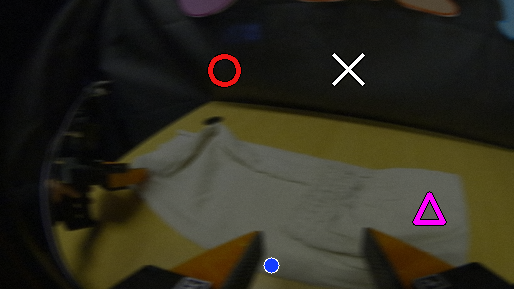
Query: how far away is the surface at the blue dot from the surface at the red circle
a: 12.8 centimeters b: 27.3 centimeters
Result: b
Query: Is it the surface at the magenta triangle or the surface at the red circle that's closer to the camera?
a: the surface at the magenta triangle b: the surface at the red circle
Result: a
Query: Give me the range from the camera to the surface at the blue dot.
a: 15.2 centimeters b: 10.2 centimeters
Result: b
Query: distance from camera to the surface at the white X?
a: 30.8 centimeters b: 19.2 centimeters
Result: b
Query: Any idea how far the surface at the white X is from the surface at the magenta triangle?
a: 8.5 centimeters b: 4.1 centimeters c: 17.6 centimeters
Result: c
